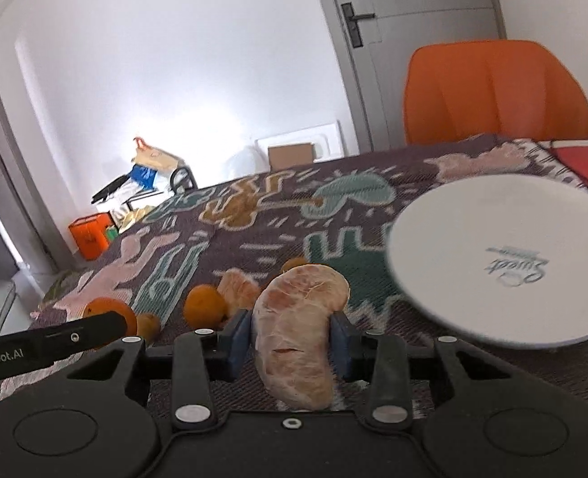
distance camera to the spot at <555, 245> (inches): 9
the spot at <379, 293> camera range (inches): 10
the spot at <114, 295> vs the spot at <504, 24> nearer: spot at <114, 295>
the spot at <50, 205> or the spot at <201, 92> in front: spot at <201, 92>
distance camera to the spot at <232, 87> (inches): 66
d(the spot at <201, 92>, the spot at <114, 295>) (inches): 65
